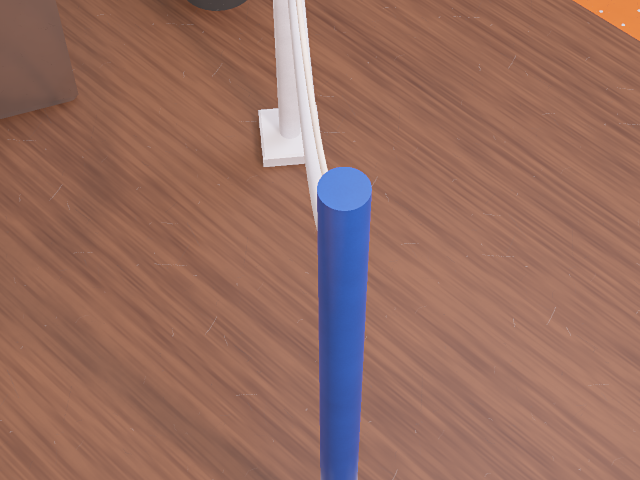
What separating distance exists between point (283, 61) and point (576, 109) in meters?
0.295

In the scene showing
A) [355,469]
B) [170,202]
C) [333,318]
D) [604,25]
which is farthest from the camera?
[604,25]

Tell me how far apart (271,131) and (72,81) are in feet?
0.616

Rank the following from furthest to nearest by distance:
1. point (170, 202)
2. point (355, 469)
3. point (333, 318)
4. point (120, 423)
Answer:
point (170, 202)
point (120, 423)
point (355, 469)
point (333, 318)

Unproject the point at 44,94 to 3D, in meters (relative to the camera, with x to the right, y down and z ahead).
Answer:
(-0.251, -0.133, 1.129)

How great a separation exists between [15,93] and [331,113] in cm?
28.6

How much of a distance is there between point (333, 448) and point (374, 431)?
0.721 feet

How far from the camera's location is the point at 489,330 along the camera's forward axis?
39.91 inches

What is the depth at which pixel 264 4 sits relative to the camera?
1.223 meters

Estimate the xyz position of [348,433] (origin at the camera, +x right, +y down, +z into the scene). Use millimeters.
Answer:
(17, 114, 731)

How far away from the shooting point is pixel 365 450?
3.132 ft

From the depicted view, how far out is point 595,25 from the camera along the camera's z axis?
1.205 metres

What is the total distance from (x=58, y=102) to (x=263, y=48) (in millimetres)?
201

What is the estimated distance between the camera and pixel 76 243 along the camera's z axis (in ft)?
3.491

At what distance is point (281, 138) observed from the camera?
1.108 metres

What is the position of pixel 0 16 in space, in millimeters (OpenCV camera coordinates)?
(-263, -184, 1018)

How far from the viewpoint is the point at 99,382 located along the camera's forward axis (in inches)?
38.93

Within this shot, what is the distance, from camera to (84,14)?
121.6 centimetres

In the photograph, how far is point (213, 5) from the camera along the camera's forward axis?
1212mm

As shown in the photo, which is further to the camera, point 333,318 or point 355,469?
point 355,469

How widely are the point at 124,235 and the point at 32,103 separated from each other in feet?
0.550

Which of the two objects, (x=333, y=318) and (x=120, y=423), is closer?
(x=333, y=318)
